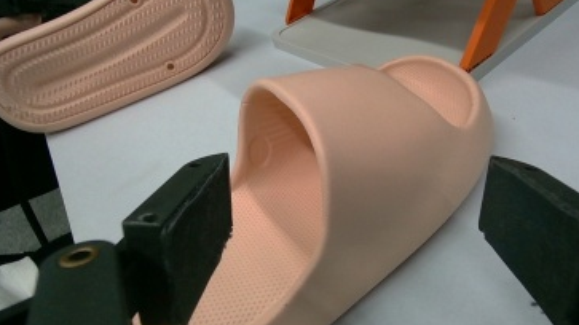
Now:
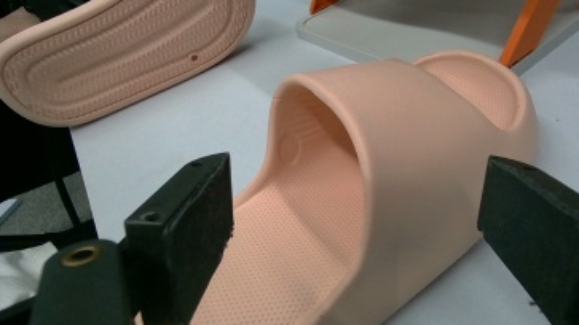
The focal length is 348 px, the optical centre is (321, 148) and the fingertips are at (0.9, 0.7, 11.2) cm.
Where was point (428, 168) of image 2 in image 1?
[384, 164]
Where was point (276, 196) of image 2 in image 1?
[248, 197]
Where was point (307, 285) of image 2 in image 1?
[273, 277]
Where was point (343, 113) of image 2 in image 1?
[303, 115]
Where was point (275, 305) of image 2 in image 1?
[243, 296]
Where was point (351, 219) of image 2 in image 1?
[320, 217]
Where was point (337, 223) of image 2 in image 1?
[306, 221]
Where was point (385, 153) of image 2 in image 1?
[342, 151]
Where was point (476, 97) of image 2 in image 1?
[436, 99]
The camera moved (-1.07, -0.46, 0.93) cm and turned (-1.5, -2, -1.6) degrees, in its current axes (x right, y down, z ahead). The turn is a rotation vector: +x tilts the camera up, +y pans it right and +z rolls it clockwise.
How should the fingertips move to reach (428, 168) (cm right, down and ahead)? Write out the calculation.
In image 1: (384, 164)
Lens distortion: small
Corrected for the turn = (384, 164) rotated by (1.5, 2, 1.6) degrees = (396, 157)
Disparity in x = 396 - 428 = -32 px
Pixels from centre = 396 - 321 = 75 px
Depth = (focal length * move right - pixels from centre * move ahead) / disparity = (348 * (-1.07) - 75 * 0.93) / (-32) = (-372.36 - 69.75) / (-32) = -442.11 / (-32) = 13.8 cm
Right of the camera = (x - centre x) * depth / focal length = (428 - 321) * 13.8 / 348 = 4.2 cm
Down from the camera = (y - centre y) * depth / focal length = (168 - 148) * 13.8 / 348 = 0.8 cm
From the fingertips = (right, down, depth) - fingertips = (4.2, 0.8, 13.8) - (0.9, 0.7, 11.2) = (3.3, 0.1, 2.6) cm
Between the fingers? no
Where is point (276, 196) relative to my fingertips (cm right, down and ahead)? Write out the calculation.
In image 1: (248, 197)
Lens distortion: small
Corrected for the turn = (248, 197) rotated by (1.5, 2, 1.6) degrees = (260, 186)
Disparity in x = 260 - 276 = -16 px
Pixels from centre = 260 - 321 = -61 px
Depth = (focal length * move right - pixels from centre * move ahead) / disparity = (348 * (-1.07) - (-61) * 0.93) / (-16) = (-372.36 - (-56.73)) / (-16) = -315.63 / (-16) = 19.7 cm
Right of the camera = (x - centre x) * depth / focal length = (276 - 321) * 19.7 / 348 = -2.5 cm
Down from the camera = (y - centre y) * depth / focal length = (196 - 148) * 19.7 / 348 = 2.7 cm
From the fingertips = (right, down, depth) - fingertips = (-2.5, 2.7, 19.7) - (0.9, 0.7, 11.2) = (-3.4, 2.0, 8.5) cm
Between the fingers? no
